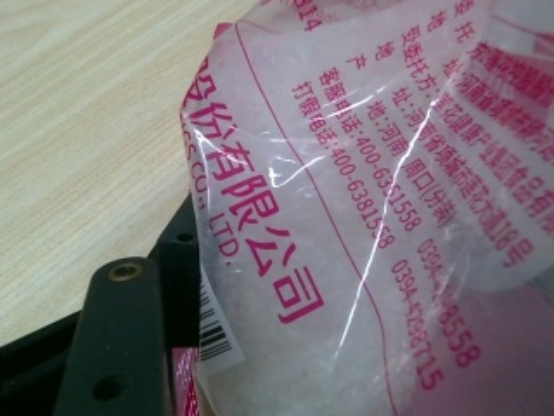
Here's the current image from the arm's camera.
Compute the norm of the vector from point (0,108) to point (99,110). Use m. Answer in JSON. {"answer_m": 0.036}
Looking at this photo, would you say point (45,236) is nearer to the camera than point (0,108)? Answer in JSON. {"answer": true}
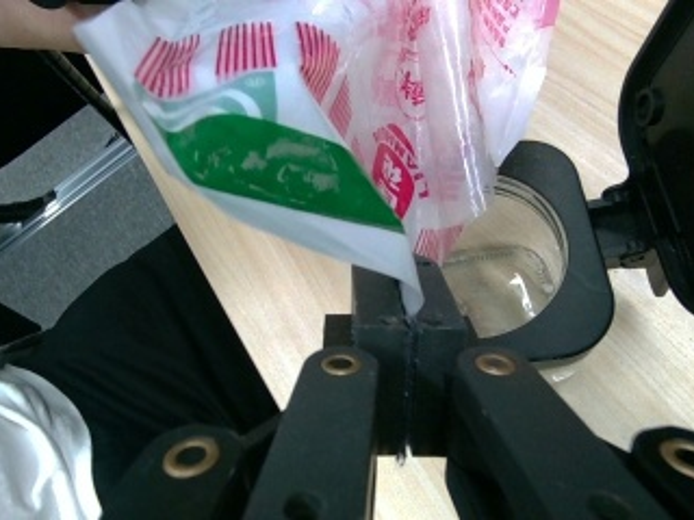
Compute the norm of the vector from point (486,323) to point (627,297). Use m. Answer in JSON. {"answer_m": 0.061}
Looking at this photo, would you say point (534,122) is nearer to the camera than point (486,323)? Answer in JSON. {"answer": false}
